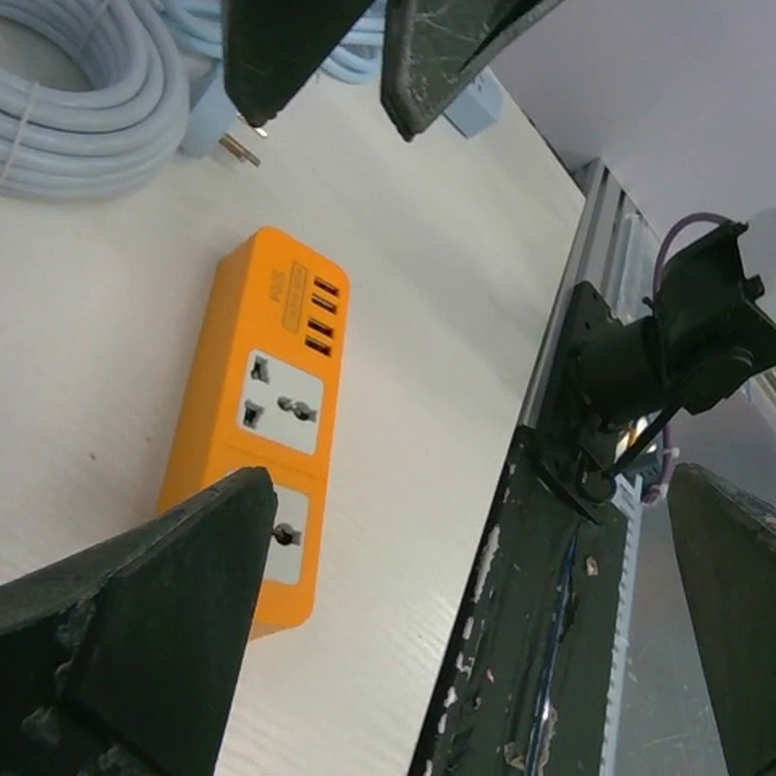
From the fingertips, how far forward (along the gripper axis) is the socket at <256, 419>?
73 mm.
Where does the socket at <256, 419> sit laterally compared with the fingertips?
Left by 79 mm.
